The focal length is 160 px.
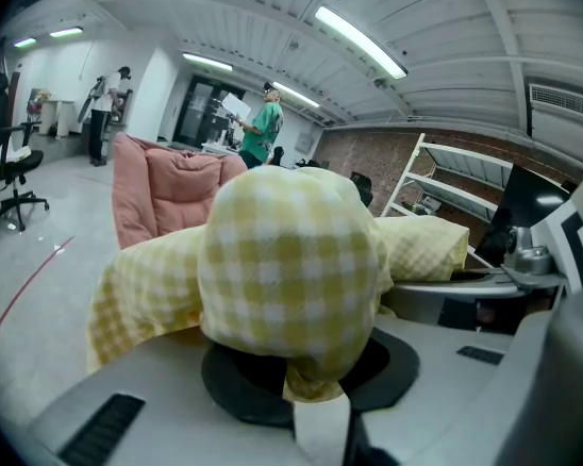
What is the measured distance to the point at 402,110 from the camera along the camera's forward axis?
200.0 centimetres

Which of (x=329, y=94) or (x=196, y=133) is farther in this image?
(x=196, y=133)

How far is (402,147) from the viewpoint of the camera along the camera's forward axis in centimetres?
224.7

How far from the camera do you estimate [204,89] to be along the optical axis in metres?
3.578

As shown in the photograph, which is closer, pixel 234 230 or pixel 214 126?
pixel 234 230

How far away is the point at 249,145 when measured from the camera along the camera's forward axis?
1.623m

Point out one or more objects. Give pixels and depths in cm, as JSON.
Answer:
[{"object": "cloth", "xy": [285, 264], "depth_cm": 5.8}]

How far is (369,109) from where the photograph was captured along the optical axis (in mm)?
2871

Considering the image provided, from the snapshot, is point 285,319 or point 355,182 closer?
point 285,319

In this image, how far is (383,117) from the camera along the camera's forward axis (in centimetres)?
275.5

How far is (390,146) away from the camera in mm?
2485

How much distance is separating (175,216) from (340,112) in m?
4.744

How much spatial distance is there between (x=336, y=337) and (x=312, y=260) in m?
0.036

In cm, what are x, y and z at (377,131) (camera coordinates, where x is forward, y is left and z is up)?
(283.7, -183.0, 221.6)

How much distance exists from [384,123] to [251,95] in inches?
153.71

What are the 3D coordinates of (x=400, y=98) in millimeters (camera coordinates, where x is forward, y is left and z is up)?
(1875, -1828, 2319)

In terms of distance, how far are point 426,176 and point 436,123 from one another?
3.170ft

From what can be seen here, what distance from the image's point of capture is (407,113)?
203.9 centimetres
